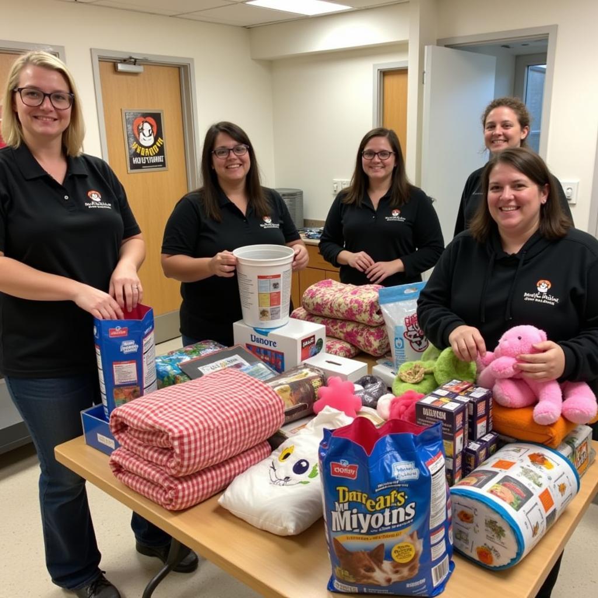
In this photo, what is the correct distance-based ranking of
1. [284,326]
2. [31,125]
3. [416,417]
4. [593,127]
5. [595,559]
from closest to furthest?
[416,417] → [31,125] → [284,326] → [595,559] → [593,127]

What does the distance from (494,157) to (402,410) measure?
725 mm

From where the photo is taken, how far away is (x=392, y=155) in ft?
7.80

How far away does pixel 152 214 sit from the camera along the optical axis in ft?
14.4

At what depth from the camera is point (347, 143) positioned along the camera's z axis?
4637mm

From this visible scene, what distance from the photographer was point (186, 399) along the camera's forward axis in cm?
125

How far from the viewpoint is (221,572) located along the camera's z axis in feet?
6.98

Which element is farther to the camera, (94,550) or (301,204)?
(301,204)

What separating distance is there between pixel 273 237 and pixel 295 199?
2870mm

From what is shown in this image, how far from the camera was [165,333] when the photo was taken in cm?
458

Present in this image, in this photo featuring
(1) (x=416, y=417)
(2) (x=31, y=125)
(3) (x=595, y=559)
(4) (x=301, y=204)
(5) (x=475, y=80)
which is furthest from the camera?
(4) (x=301, y=204)

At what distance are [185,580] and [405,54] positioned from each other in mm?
3665

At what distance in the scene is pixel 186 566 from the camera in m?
2.12

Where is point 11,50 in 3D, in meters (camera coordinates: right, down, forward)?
(-1.71, -1.48, 3.36)

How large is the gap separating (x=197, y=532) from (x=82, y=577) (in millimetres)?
989

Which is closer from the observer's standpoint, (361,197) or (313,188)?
(361,197)

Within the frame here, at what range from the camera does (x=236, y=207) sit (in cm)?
206

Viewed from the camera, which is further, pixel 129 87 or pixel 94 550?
pixel 129 87

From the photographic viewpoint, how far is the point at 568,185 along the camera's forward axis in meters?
3.38

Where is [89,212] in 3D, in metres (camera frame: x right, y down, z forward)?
(-0.60, -0.25, 1.61)

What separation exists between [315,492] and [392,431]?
0.22 m

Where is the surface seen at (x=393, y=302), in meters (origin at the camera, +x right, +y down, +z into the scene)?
(0.31, 0.01, 1.82)

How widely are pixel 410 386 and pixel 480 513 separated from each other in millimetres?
491
